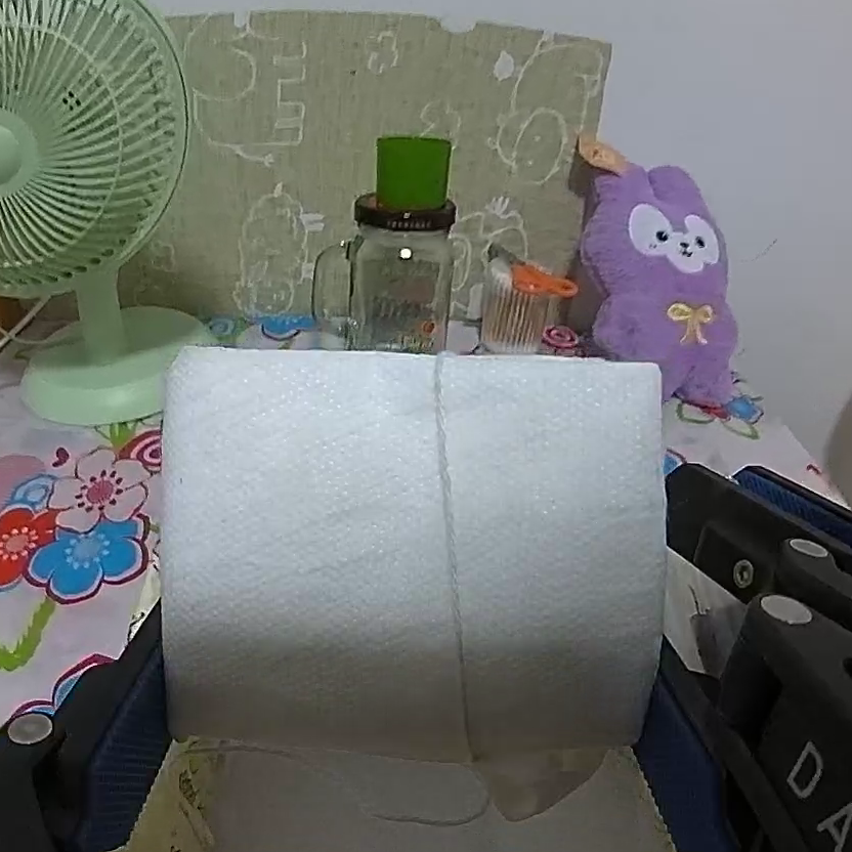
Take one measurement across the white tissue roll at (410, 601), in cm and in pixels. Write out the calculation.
Actual span: about 6.2 cm
Opposite edges: (406, 756), (417, 355)
Apparent span = sqrt((417 - 406)^2 + (756 - 355)^2) = 401 px
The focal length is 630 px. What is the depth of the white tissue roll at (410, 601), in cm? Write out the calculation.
Depth = focal length * actual span / apparent span = 630 * 6.2 / 401 = 9.7 cm
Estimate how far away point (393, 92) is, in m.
0.482
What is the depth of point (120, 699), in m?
0.078
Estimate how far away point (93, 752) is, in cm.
6.6
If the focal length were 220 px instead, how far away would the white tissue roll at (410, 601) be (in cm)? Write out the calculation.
Depth = focal length * actual span / apparent span = 220 * 6.2 / 401 = 3.4 cm
